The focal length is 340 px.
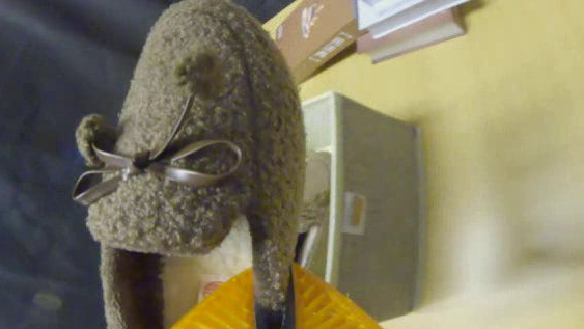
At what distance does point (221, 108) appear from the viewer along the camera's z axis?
0.413ft

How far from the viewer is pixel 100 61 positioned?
76.9 cm

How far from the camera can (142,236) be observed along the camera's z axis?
4.43 inches

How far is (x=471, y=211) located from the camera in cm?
35.2

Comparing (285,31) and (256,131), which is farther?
(285,31)

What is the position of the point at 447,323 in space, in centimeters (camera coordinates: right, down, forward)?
(18.4, 21.9, 33.1)

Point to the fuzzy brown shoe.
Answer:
[189,146]

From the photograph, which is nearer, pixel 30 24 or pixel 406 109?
pixel 406 109

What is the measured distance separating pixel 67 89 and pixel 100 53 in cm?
14.7

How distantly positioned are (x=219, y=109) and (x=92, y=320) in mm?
886

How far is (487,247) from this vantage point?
32.4 cm

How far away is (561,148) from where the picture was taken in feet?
0.906

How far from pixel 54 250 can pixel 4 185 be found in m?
0.222

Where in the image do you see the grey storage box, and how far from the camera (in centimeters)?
[374, 208], 32.9 centimeters

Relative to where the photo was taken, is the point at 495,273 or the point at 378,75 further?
the point at 378,75

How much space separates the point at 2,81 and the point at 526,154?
1053mm

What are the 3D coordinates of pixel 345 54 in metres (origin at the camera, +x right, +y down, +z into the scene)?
(0.099, -0.224, 0.575)

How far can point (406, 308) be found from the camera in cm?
34.9

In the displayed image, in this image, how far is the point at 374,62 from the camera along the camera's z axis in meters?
0.519
